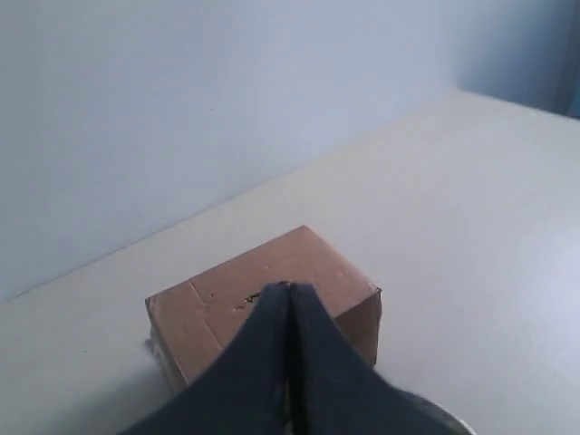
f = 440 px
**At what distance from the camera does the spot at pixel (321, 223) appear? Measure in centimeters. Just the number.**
68

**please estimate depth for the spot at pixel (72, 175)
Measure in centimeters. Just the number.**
59

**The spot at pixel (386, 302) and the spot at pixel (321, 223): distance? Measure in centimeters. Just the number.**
18

